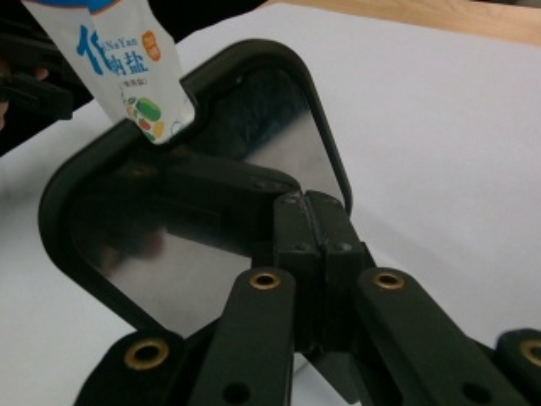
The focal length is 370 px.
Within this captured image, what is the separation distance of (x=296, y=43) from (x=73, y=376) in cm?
38.0

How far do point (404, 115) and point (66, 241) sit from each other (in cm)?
26.0

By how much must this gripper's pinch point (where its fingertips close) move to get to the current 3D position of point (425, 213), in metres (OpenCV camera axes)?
(0.086, 0.000, 0.115)

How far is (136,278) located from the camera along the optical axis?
0.413 feet

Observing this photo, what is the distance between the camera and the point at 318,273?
0.259ft

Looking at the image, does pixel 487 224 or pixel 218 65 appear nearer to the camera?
pixel 218 65

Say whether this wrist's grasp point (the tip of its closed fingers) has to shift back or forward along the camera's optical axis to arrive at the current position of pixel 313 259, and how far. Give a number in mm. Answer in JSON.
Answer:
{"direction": "back", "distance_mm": 34}

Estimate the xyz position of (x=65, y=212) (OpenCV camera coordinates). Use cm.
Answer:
(-5.5, 0.2, 9.9)

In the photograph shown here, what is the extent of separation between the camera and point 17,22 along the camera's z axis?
31.7 centimetres

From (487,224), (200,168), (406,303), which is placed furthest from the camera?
(487,224)

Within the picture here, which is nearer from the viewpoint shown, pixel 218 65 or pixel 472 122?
pixel 218 65

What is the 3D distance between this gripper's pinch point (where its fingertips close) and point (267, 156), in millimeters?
47

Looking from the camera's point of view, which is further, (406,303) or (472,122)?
(472,122)

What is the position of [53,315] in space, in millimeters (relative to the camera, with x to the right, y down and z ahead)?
(-158, 82, 267)

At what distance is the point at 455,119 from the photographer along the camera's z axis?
0.27 m

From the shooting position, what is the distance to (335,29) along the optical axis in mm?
412

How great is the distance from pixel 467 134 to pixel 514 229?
0.08 metres

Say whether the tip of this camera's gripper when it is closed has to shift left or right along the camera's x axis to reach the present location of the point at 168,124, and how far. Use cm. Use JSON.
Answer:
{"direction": "left", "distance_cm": 4.4}

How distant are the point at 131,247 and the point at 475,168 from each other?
0.22m

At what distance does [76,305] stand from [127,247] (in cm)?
18.5

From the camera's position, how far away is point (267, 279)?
73mm

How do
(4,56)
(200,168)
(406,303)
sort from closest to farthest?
(406,303)
(200,168)
(4,56)

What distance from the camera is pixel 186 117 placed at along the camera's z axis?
11.7 centimetres

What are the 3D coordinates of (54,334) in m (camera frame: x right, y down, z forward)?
(-0.150, 0.091, 0.255)

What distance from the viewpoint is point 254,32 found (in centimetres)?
47.1

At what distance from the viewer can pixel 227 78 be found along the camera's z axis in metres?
0.12
